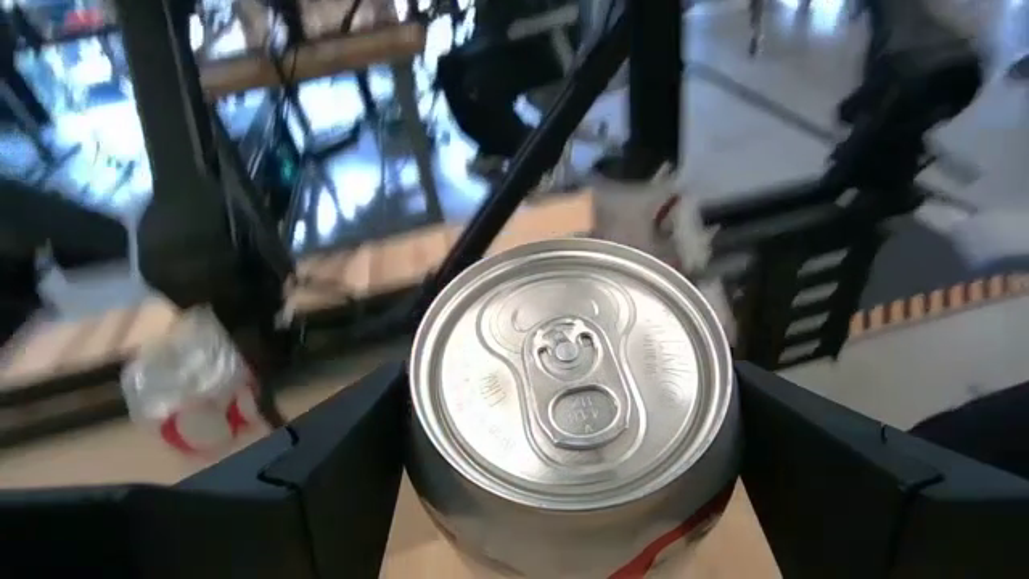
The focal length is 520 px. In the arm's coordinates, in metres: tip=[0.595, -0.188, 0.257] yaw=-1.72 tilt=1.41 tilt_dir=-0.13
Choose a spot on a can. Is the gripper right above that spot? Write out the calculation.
Can: pixel (573, 386)
Where the gripper would land: (567, 386)
Error right in the picture: about 0.001 m
Error up in the picture: about -0.019 m
Picture right, in the arm's axes = (cos(yaw), sin(yaw)) = (cos(-1.72), sin(-1.72)) = (-0.149, -0.989)
Picture up, in the arm's axes = (-sin(yaw), cos(yaw)) = (0.989, -0.149)
Move = error right * picture right + error up * picture up = 0.001 * (-0.149, -0.989) + (-0.019) * (0.989, -0.149) = (-0.019, 0.002) m
Goal = tip + move = (0.595, -0.188) + (-0.019, 0.002) = (0.576, -0.186) m
Length of the move = sqrt((-0.019)^2 + 0.002^2) = 0.019 m
Lined up (within 0.02 m)? 0.019 < 0.02, so yes
